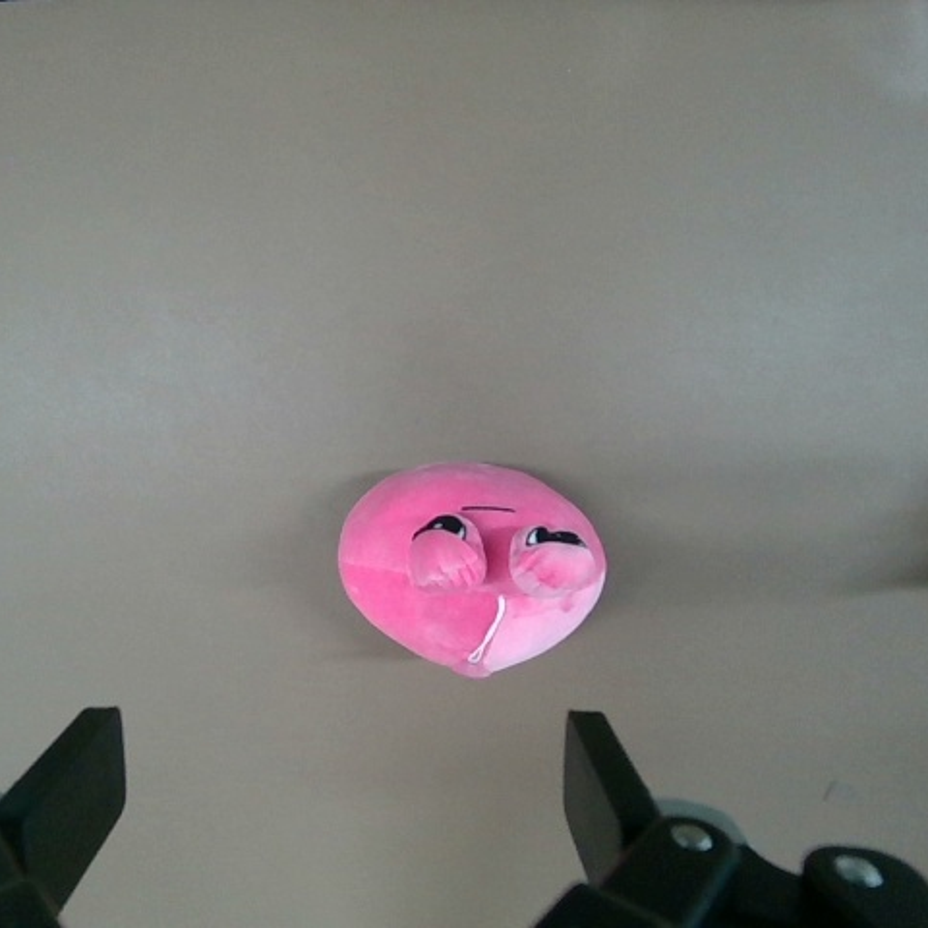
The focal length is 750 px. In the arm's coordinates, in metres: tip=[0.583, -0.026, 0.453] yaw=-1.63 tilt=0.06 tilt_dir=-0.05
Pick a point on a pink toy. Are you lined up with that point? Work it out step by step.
Pink toy: at (468, 561)
Going straight down, the gripper lands at: (377, 550)
Error right in the picture ~ 0.053 m
Error up in the picture ~ 0.003 m
Picture right, in the arm's axes = (cos(yaw), sin(yaw)) = (cos(-1.63), sin(-1.63)) = (-0.059, -0.998)
Picture up, in the arm's axes = (-sin(yaw), cos(yaw)) = (0.998, -0.059)
Move = error right * picture right + error up * picture up = 0.053 * (-0.059, -0.998) + 0.003 * (0.998, -0.059) = (0.000, -0.053) m
Target = tip + move = (0.583, -0.026) + (0.000, -0.053) = (0.583, -0.079) m
Distance to move = sqrt(0.000**2 + (-0.053)**2) = 0.053 m
Lined up (within 0.02 m)? 0.053 >= 0.02, so no
